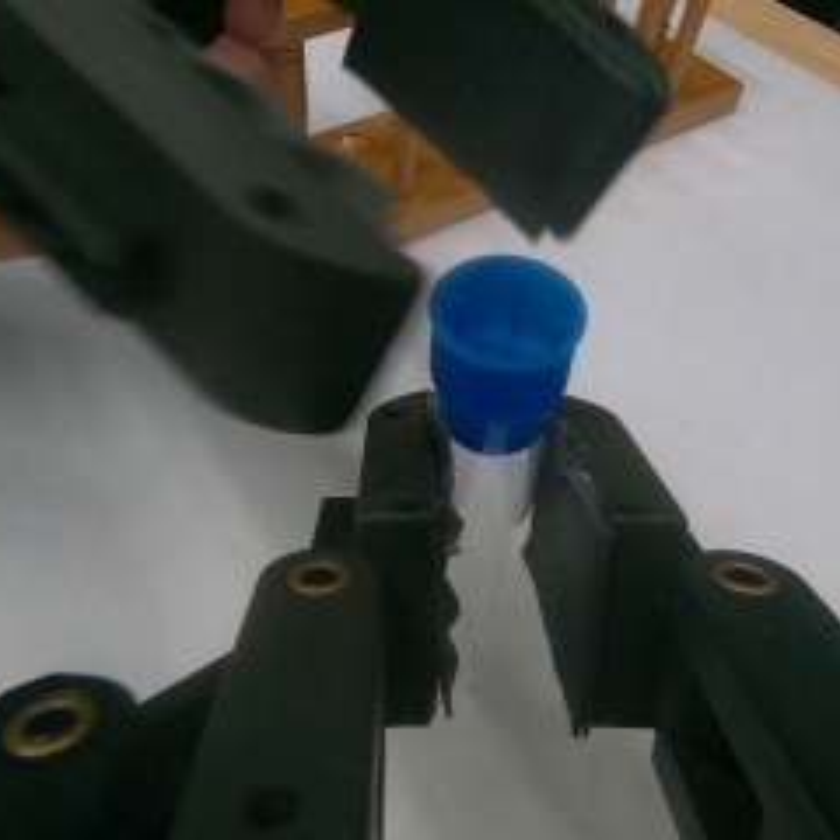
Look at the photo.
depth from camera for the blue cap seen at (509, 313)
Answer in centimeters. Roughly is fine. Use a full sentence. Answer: Looking through the camera, the blue cap seen at (509, 313) is about 7 cm away.
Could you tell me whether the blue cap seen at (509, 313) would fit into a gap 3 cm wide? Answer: Yes
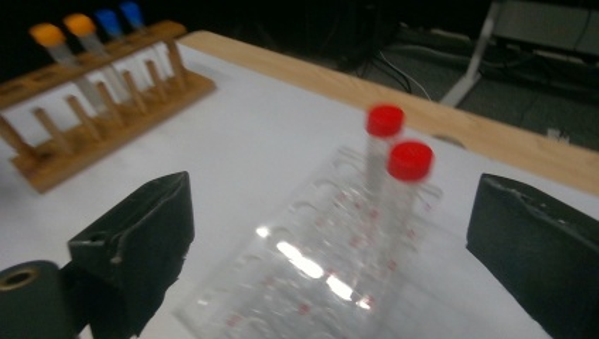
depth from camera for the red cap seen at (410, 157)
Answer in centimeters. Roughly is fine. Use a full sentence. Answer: Looking through the camera, the red cap seen at (410, 157) is about 14 cm away.
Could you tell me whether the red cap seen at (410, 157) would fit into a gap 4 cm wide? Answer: Yes
